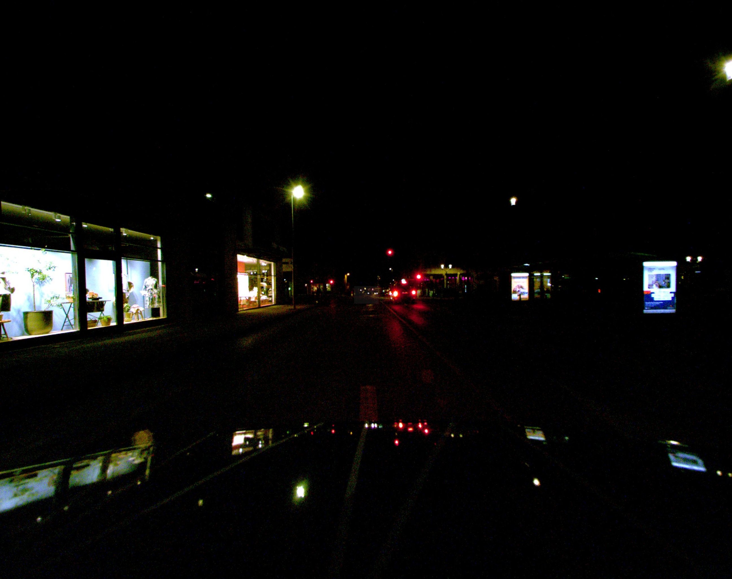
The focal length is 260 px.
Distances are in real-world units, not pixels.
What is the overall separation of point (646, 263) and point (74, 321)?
19.1 m

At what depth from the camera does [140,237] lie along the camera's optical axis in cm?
1009

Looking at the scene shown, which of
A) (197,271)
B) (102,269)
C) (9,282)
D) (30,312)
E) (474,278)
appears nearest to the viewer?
(9,282)

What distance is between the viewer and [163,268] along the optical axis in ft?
33.4

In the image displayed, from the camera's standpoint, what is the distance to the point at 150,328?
31.4 ft

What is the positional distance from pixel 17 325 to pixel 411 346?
10304 mm

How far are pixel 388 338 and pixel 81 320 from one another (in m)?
8.95

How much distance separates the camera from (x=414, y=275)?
45898 millimetres

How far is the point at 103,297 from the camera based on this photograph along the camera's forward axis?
8.71 meters

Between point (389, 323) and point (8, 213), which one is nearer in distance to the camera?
point (8, 213)

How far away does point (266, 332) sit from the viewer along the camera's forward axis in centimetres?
977

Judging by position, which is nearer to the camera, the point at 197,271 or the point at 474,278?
the point at 197,271

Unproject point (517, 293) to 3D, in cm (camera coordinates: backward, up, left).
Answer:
(-1771, -6, -1031)

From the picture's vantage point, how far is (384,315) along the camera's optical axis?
600 inches

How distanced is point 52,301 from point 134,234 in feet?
9.61

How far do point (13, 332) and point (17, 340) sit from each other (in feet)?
0.74

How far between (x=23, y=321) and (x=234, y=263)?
358 inches

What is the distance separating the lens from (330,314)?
16.4 m

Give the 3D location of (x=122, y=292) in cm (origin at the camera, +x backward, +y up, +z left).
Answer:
(-900, 0, 857)

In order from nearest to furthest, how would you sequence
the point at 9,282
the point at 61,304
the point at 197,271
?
the point at 9,282
the point at 61,304
the point at 197,271

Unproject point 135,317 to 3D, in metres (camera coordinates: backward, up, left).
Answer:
(-9.36, -0.90, 8.43)

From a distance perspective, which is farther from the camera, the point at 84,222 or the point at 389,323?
the point at 389,323

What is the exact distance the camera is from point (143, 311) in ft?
33.3
